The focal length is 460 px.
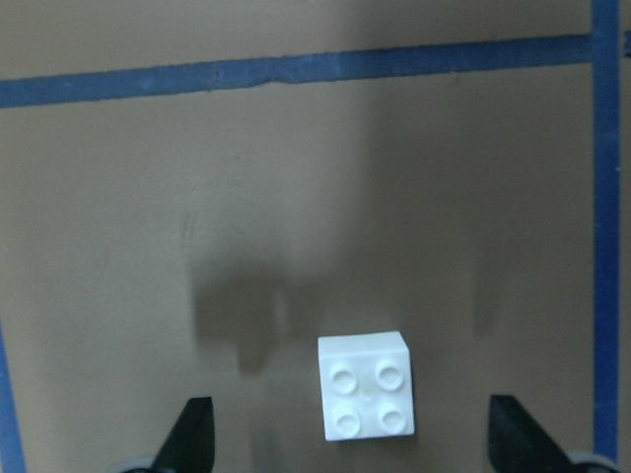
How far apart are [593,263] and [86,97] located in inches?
7.92

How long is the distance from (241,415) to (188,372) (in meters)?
0.03

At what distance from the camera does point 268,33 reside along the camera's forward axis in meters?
0.17

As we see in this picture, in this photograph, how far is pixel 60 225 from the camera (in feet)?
0.57

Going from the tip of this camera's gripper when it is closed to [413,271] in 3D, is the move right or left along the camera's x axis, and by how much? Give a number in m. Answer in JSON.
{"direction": "right", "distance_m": 0.025}

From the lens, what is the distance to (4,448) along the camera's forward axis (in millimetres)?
186

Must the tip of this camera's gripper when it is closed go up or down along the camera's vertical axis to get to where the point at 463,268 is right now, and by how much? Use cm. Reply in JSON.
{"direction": "up", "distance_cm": 4.6}

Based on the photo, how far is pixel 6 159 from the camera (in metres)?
0.17

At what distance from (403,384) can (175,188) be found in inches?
4.37

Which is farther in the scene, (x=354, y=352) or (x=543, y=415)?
(x=543, y=415)

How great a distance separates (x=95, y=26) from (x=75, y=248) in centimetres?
8.3

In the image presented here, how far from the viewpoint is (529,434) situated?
0.392ft

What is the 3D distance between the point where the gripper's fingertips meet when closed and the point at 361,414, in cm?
0.8

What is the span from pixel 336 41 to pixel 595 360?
159 mm

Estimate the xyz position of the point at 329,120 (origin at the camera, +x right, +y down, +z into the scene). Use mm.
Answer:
(4, -44, 169)

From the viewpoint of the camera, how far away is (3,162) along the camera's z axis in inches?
6.76

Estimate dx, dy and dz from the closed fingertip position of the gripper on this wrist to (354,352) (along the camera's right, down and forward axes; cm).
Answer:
(0.1, -1.7, 0.3)

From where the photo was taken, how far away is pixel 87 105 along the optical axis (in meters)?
0.17

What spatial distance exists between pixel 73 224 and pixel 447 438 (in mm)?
170

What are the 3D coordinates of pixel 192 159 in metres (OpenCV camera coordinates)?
(-0.047, -0.030, 0.172)

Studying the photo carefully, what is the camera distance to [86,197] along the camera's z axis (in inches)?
6.83

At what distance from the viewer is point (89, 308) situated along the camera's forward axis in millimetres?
179

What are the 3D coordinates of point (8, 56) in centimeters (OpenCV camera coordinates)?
(-11.3, -6.6, 16.6)
